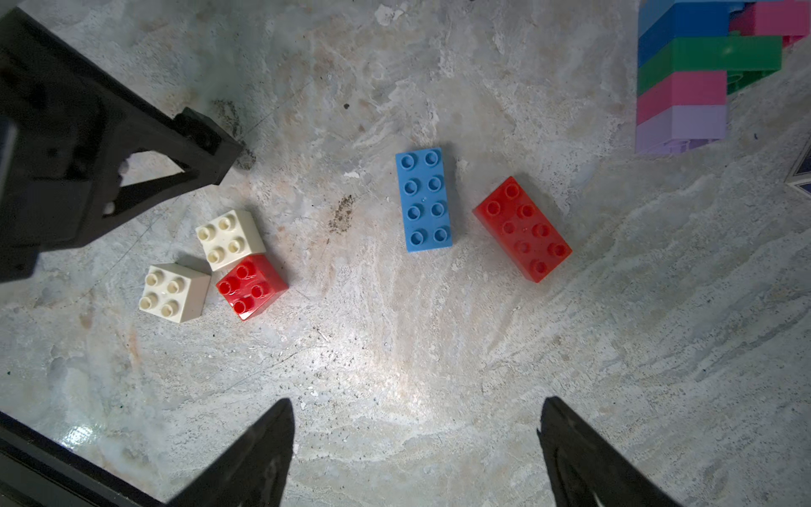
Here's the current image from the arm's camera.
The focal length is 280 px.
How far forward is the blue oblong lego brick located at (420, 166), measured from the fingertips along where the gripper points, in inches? Projected onto the approach axis, the distance from the fingertips to the blue oblong lego brick located at (420, 166) comes to 5.3 inches.
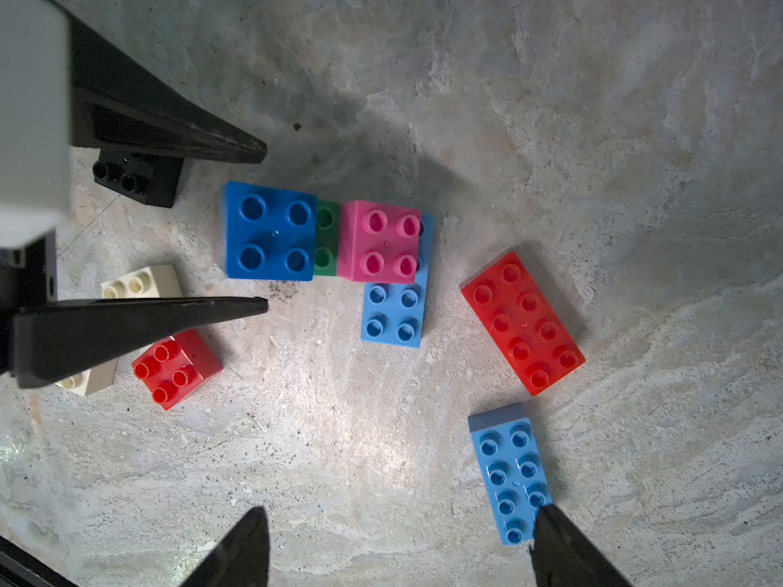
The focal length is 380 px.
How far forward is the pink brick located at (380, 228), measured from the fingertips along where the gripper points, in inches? Projected onto the approach axis, the distance from the fingertips to the pink brick located at (380, 228) comes to 3.9 inches.
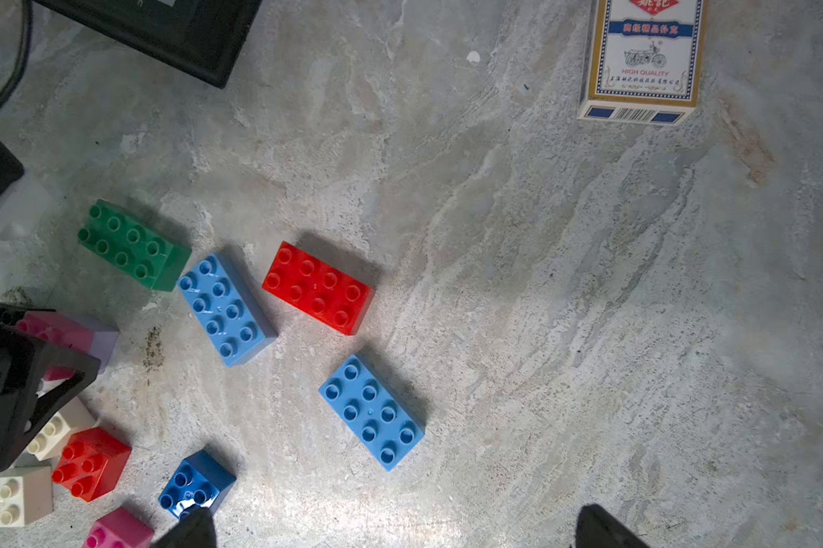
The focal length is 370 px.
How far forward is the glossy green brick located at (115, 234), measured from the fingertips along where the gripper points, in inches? Projected onto the approach axis, the distance from the fingertips to the glossy green brick located at (115, 234) comes to 6.9 inches.
